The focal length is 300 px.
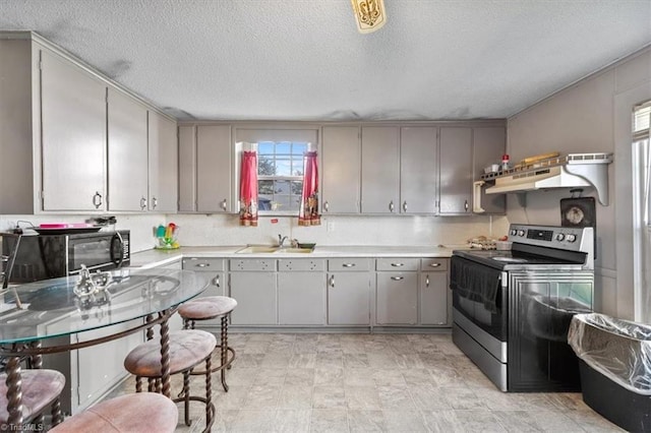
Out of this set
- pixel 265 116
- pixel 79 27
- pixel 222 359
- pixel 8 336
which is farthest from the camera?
pixel 265 116

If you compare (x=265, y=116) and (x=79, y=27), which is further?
(x=265, y=116)

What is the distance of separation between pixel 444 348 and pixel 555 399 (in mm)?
951

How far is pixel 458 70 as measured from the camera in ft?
7.53

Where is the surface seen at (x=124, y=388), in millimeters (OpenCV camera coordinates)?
(-1511, 1296, 2275)

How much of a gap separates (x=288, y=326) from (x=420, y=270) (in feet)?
5.11

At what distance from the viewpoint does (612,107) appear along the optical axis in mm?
2201

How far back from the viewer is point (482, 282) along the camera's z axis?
97.0 inches

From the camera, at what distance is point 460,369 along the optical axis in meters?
2.57

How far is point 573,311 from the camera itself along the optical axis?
87.0 inches

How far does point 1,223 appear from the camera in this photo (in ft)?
6.57

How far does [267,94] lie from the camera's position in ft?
9.05

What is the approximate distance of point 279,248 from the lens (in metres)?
3.74

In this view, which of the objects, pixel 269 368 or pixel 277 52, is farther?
pixel 269 368

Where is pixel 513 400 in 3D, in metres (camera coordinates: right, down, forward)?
(1.33, 1.31, 2.14)

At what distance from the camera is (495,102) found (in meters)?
2.96

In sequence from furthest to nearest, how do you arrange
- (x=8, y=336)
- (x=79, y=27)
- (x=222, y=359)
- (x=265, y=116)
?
1. (x=265, y=116)
2. (x=222, y=359)
3. (x=79, y=27)
4. (x=8, y=336)

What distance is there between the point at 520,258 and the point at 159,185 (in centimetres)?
354

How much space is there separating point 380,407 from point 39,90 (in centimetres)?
298

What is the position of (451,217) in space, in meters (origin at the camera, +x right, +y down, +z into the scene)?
(1.57, 0.01, 3.79)

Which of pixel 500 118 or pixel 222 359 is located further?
pixel 500 118

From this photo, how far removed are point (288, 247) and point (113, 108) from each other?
223 cm

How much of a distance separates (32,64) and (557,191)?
4.00 meters
